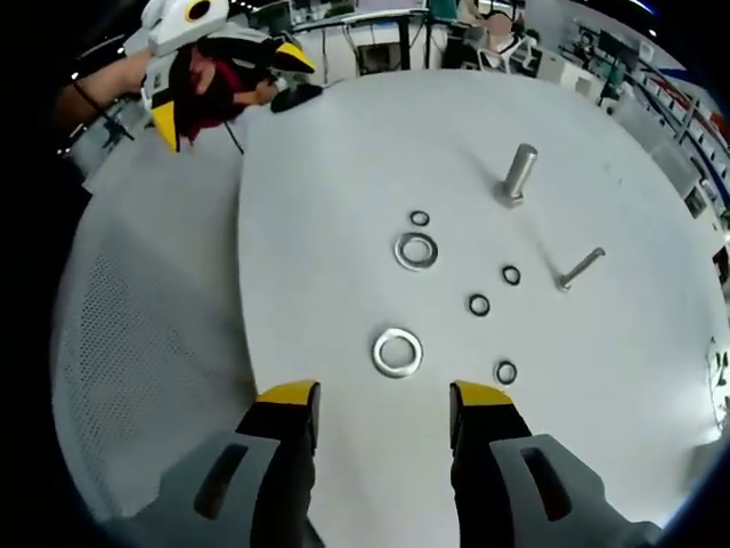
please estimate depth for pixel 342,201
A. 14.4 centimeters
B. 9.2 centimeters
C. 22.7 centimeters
C.

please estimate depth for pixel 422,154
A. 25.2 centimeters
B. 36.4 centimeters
A.

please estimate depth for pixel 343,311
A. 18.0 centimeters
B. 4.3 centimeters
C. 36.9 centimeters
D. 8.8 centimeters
A.

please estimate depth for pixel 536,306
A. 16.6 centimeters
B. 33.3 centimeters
A.

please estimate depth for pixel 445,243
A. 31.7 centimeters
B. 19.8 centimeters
B.

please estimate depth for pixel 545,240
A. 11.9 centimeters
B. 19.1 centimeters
B.

